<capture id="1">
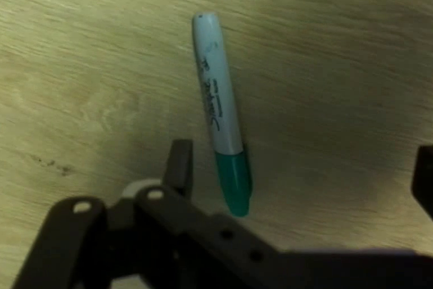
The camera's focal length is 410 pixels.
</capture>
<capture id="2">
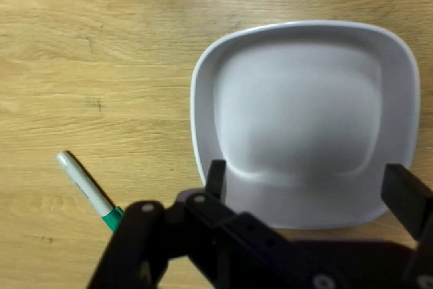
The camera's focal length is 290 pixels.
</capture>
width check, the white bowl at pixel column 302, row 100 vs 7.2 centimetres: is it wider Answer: yes
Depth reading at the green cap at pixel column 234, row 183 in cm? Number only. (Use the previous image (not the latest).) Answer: 27.0
